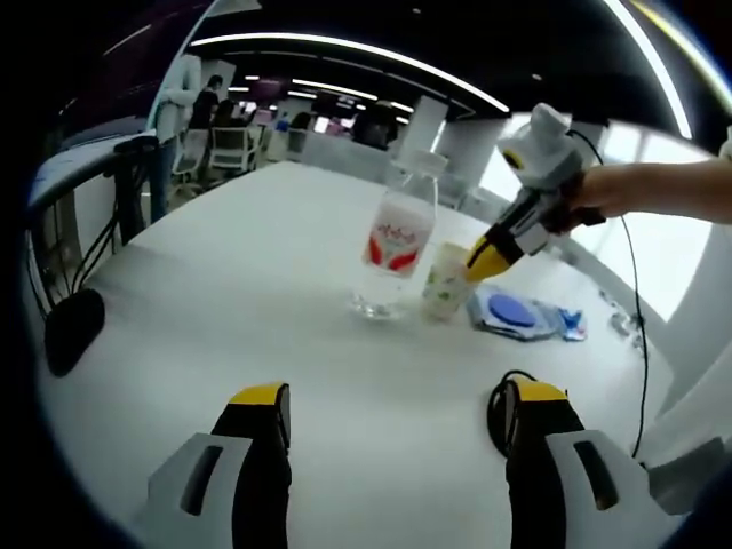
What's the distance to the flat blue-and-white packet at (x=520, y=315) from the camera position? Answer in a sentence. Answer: The flat blue-and-white packet at (x=520, y=315) sits 37.3 centimeters from the camera.
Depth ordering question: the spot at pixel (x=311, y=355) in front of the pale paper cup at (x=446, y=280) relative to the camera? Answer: yes
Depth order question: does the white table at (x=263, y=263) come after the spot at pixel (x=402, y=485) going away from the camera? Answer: yes
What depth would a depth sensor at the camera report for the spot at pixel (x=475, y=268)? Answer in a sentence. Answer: Seen from the camera, the spot at pixel (x=475, y=268) lies at a depth of 24.8 centimeters.
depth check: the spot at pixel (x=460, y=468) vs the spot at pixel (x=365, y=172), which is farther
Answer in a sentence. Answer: Looking at the spot at pixel (x=460, y=468) and the spot at pixel (x=365, y=172), the one further back is the spot at pixel (x=365, y=172).
